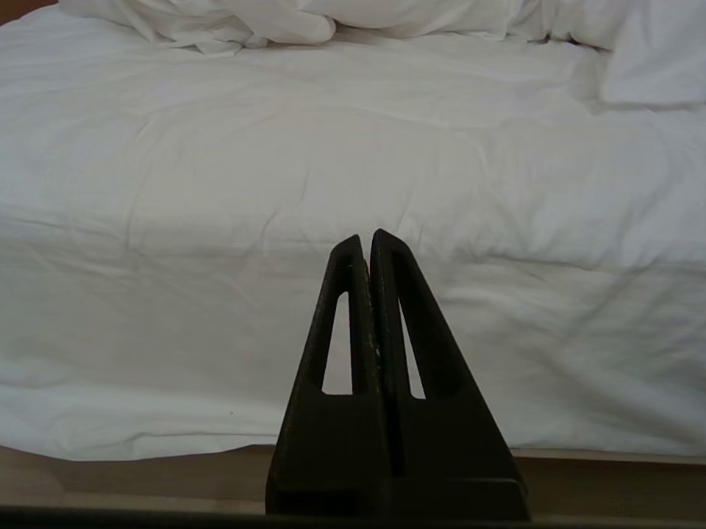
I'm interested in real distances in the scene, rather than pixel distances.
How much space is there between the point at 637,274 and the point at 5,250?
0.516 metres

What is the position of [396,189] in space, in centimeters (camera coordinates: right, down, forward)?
(3.3, -6.0, 38.7)

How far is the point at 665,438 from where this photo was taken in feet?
1.578

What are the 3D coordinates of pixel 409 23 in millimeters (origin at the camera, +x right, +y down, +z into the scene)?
(81, -350, 703)

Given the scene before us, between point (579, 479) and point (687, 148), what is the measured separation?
55.9 cm

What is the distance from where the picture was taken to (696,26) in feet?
1.782

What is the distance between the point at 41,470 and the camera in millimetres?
721

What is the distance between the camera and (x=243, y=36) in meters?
0.617

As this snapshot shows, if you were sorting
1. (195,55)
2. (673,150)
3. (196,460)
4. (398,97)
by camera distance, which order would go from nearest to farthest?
1. (673,150)
2. (398,97)
3. (195,55)
4. (196,460)

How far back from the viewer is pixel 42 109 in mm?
429

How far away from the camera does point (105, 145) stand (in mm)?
398

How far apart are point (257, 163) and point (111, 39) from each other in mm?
400

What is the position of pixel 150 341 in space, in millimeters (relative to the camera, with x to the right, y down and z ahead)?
(-189, 72, 433)

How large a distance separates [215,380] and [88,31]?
1.762 feet

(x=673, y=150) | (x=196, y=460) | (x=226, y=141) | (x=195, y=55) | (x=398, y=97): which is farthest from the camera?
(x=196, y=460)

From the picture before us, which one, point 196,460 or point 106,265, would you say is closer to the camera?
point 106,265

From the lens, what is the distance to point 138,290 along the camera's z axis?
1.297 feet

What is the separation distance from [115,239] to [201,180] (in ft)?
0.271

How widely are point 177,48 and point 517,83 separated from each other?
16.89 inches

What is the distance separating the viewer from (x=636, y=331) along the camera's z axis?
417 mm

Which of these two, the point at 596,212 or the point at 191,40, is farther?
the point at 191,40

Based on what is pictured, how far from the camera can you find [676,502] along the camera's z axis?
2.515 feet

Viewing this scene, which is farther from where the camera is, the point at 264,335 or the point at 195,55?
the point at 195,55
